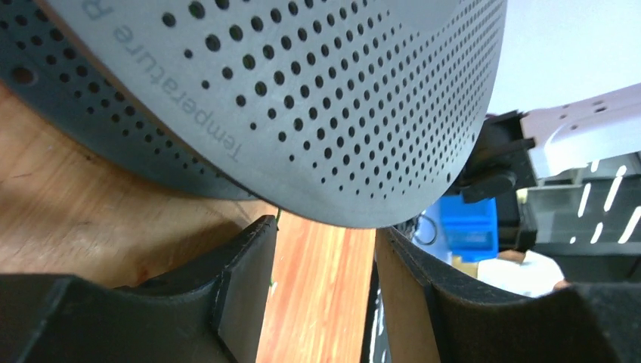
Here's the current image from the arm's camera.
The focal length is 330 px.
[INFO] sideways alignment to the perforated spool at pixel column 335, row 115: Right by 0.3 centimeters
